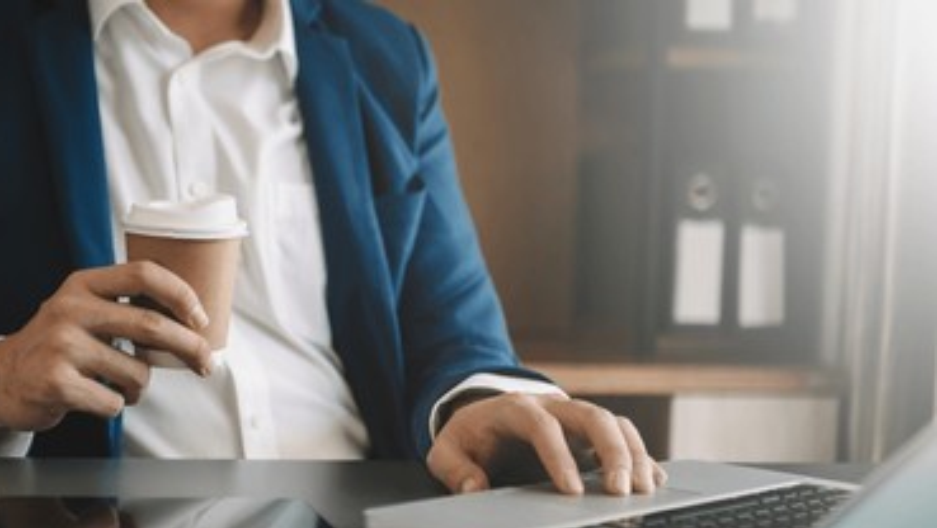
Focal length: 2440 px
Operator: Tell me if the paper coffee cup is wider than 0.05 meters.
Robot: yes
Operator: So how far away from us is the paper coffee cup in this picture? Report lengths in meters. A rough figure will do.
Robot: 1.8
